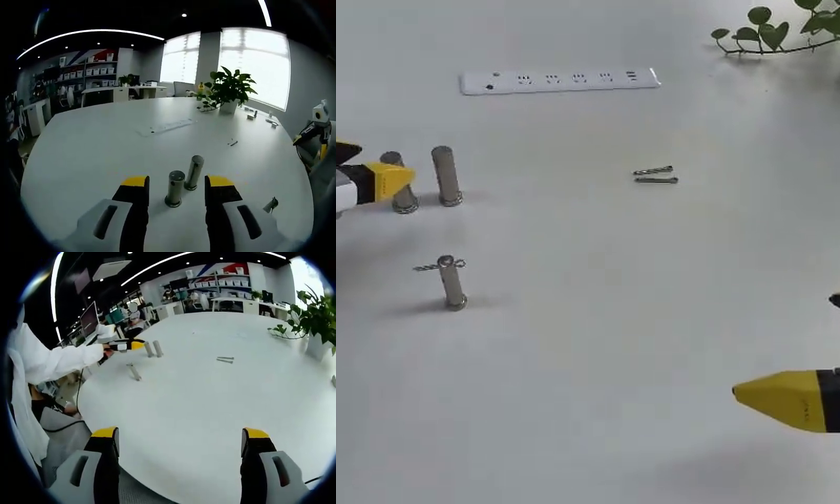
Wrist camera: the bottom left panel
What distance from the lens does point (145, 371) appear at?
37.3cm

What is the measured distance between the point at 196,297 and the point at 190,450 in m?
4.532

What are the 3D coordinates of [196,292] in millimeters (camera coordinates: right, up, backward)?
(1003, 4075, -3869)

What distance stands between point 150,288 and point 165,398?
6.316 metres

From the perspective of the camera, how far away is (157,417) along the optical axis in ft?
0.754

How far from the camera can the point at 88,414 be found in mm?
291

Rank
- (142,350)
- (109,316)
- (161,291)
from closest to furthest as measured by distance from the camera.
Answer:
(142,350)
(109,316)
(161,291)

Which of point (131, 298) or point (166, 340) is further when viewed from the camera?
point (131, 298)

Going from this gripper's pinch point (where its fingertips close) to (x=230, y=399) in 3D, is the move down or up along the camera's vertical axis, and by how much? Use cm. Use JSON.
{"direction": "up", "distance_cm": 2.2}

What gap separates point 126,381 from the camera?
0.361 m

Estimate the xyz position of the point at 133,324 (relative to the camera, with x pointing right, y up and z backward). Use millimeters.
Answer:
(-950, 1287, -2213)

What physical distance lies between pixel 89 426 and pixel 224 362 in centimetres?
46.4

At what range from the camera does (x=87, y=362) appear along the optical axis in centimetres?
29.2

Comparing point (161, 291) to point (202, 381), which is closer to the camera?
point (202, 381)

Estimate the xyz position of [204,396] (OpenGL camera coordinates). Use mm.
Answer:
(66, -36, -239)

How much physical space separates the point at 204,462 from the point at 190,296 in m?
4.612

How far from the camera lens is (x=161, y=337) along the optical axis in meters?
0.588

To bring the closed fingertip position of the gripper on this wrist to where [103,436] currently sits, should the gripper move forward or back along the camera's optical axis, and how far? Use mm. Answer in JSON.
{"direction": "back", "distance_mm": 51}

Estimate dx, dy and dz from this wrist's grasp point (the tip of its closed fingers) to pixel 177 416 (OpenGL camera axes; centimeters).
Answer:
(0.2, -1.3, -9.4)

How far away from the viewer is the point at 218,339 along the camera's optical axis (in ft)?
1.374

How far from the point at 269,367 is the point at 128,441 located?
421 mm

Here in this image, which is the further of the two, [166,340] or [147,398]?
[166,340]

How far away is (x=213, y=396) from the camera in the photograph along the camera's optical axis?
233 millimetres

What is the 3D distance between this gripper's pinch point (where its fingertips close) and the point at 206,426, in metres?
0.087

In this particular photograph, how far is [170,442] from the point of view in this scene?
0.182m

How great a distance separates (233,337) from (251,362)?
0.188m

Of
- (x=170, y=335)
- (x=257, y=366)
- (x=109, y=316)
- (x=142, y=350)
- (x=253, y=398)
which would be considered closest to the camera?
(x=253, y=398)
